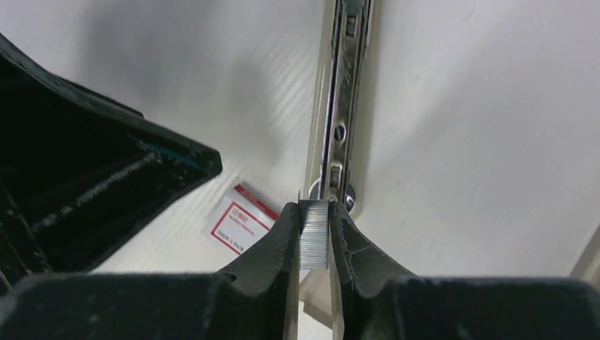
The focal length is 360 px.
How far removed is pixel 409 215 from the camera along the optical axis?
0.218m

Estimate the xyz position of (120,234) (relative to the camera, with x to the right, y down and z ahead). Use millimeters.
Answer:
(-65, 23, 134)

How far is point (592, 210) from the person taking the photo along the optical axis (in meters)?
0.202

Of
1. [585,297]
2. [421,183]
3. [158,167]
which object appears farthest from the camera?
[421,183]

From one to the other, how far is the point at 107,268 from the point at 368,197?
0.186 metres

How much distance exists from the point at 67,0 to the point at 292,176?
6.97 inches

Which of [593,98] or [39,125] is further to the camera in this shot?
[593,98]

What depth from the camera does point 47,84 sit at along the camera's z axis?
100 mm

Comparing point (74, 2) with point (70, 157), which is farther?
point (74, 2)

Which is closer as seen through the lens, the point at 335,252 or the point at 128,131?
the point at 335,252

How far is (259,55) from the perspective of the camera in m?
0.216

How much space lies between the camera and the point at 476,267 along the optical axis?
21.7 cm

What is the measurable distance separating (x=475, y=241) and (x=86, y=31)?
0.274 meters

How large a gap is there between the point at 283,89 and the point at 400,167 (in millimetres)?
85

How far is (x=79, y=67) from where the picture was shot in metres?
0.235

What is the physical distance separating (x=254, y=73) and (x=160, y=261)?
141 mm

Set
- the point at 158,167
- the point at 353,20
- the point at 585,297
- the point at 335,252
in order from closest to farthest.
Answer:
the point at 585,297, the point at 335,252, the point at 158,167, the point at 353,20

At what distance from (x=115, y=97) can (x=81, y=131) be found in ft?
0.445

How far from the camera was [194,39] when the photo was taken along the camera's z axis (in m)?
0.221

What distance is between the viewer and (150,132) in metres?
0.135

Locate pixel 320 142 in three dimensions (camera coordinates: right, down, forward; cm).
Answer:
(1.3, -1.7, 21.7)

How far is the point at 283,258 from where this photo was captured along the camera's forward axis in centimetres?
8.7

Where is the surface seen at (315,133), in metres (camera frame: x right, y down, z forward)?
(0.010, -0.022, 0.218)
